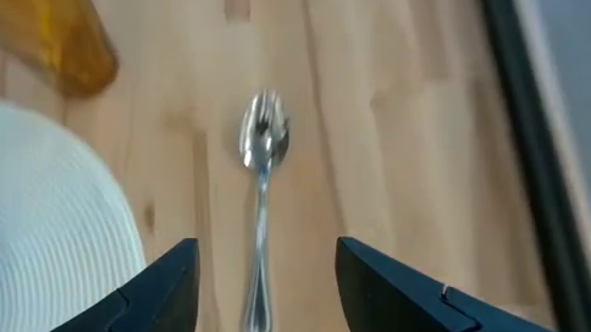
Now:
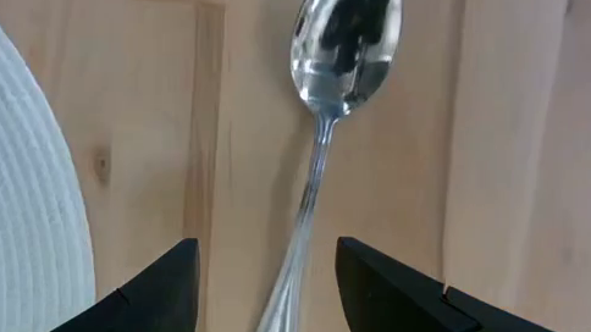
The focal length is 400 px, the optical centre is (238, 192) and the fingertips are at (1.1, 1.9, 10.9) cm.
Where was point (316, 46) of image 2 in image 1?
[250, 134]
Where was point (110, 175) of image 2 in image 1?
[154, 220]
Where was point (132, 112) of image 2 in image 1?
[164, 186]
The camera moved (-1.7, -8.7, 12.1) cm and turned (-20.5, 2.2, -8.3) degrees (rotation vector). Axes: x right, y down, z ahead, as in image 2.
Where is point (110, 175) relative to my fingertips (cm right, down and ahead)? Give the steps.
Same point in image 1: (154, 220)
Lens distortion: small
With the camera's turn undone = (154, 220) rotated by (20.5, -2.2, 8.3) degrees = (141, 59)
Shift in y = 59 − 175 = -116 px
Pixels from centre = 59 − 192 = -133 px
Depth = (focal length × move down − pixels from centre × move ahead) ÷ shift = (400 × (-8.7) − (-133) × 12.1) ÷ (-116) = (-3480 − (-1609.3)) ÷ (-116) = -1870.7 ÷ (-116) = 16.1 cm
Right of the camera = (x − centre x) × depth ÷ focal length = (110 − 238) × 16.1 ÷ 400 = -5.2 cm
Down from the camera = (y − centre y) × depth ÷ focal length = (175 − 192) × 16.1 ÷ 400 = -0.7 cm
Offset = (right, down, depth) − fingertips = (-5.2, -0.7, 16.1) − (1.1, 1.9, 10.9) = (-6.3, -2.6, 5.2) cm
Between the fingers? no
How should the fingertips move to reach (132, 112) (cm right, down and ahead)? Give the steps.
Same point in image 1: (164, 186)
Lens distortion: small
With the camera's turn undone = (164, 186) rotated by (20.5, -2.2, 8.3) degrees = (154, 22)
Shift in y = 22 − 112 = -90 px
Pixels from centre = 22 − 192 = -170 px
Depth = (focal length × move down − pixels from centre × move ahead) ÷ shift = (400 × (-8.7) − (-170) × 12.1) ÷ (-90) = (-3480 − (-2057)) ÷ (-90) = -1423 ÷ (-90) = 15.8 cm
Right of the camera = (x − centre x) × depth ÷ focal length = (132 − 238) × 15.8 ÷ 400 = -4.2 cm
Down from the camera = (y − centre y) × depth ÷ focal length = (112 − 192) × 15.8 ÷ 400 = -3.2 cm
Offset = (right, down, depth) − fingertips = (-4.2, -3.2, 15.8) − (1.1, 1.9, 10.9) = (-5.3, -5.1, 4.9) cm
Between the fingers? no
